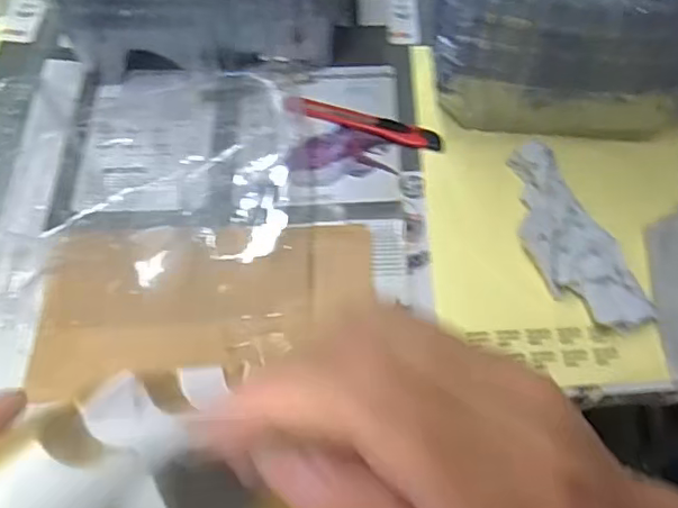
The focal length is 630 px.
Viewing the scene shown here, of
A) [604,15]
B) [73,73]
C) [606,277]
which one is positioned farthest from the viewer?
[73,73]

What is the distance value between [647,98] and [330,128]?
0.229 meters

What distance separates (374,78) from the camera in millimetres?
498

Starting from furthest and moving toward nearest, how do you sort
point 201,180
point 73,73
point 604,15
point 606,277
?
point 73,73 → point 201,180 → point 606,277 → point 604,15

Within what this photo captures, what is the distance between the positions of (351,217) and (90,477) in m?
0.259

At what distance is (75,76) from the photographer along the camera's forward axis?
0.509 meters

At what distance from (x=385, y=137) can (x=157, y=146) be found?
167mm

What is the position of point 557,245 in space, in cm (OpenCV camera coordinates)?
(14.3, -0.6, 40.2)

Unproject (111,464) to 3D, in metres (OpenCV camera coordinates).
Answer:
(-0.074, 0.069, 0.225)

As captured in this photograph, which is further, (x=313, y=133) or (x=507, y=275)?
(x=313, y=133)

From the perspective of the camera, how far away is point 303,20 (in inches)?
17.60

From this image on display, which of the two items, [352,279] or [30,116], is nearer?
[352,279]

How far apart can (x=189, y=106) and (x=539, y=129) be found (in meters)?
0.264

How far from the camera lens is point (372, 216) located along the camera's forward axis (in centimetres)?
44.2

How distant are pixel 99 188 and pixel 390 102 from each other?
220mm

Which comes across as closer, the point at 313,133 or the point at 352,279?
the point at 352,279

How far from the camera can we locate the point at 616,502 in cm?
15.6

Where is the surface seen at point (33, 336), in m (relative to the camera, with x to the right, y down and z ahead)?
(-0.186, 0.049, 0.419)

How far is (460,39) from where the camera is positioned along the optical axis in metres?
0.393

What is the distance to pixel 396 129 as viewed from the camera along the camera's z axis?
47.0 cm

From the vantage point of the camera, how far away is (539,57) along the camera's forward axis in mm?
392

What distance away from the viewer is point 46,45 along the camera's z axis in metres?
0.523

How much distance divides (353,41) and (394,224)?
179 millimetres
